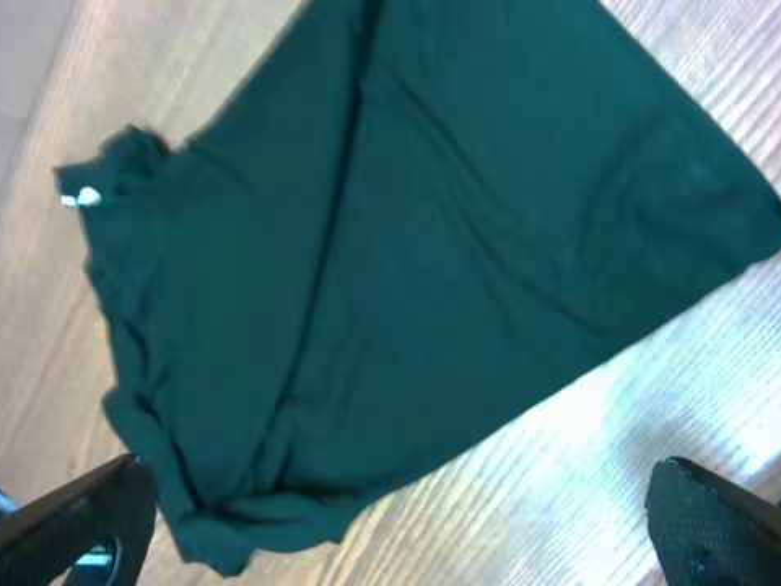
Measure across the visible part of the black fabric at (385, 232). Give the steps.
Physical size ≈ 35.9 cm
Endpoints: (270, 57), (508, 418)
Size in pixels = sqrt((508 - 270)^2 + (418 - 57)^2) = 432 px
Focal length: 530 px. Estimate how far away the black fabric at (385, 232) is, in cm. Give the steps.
Distance from the camera = focal length * physical size / size in pixels = 530 * 35.9 / 432 = 44.0 cm
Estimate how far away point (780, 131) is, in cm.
32.4
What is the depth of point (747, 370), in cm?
34.1
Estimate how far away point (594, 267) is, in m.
0.371
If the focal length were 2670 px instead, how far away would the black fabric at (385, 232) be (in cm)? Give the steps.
Distance from the camera = focal length * physical size / size in pixels = 2670 * 35.9 / 432 = 221.9 cm
